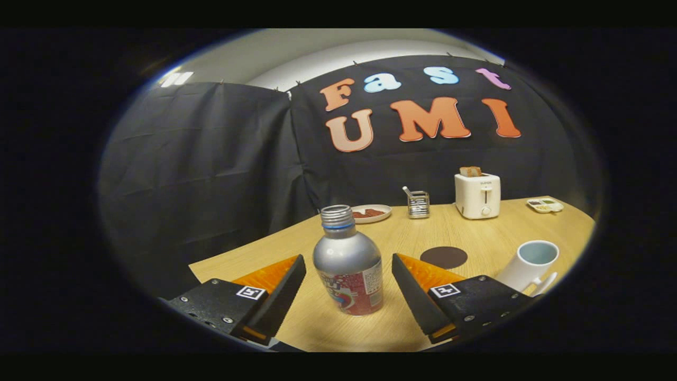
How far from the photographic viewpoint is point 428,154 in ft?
2.44

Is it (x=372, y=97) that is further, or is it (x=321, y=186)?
(x=321, y=186)

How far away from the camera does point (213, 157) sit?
0.83 meters

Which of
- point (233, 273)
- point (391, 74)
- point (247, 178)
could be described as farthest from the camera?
point (247, 178)

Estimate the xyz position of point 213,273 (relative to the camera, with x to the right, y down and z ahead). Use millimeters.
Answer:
(-350, 237, 328)

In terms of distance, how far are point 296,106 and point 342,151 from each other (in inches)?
24.22

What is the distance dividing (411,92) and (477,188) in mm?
671

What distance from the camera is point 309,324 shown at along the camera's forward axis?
0.551 ft

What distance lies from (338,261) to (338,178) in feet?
3.10

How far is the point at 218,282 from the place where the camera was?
74 millimetres

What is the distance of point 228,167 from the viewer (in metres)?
0.91

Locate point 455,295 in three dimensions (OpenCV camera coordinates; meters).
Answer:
(0.061, 0.060, 0.063)

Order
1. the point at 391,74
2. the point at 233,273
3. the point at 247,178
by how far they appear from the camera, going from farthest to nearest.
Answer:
the point at 247,178
the point at 391,74
the point at 233,273

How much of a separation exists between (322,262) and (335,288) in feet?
0.13

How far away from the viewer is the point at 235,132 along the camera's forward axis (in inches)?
36.38

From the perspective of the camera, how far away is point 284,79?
1.16m

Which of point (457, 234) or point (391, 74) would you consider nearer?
point (457, 234)

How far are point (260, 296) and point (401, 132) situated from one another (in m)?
0.91

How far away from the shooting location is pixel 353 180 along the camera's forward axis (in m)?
1.02

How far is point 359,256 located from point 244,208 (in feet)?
3.50

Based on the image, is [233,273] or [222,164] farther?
[222,164]

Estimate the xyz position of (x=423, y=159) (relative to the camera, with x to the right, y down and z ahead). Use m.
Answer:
(0.400, -0.214, 0.765)

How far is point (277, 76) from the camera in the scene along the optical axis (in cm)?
116.7
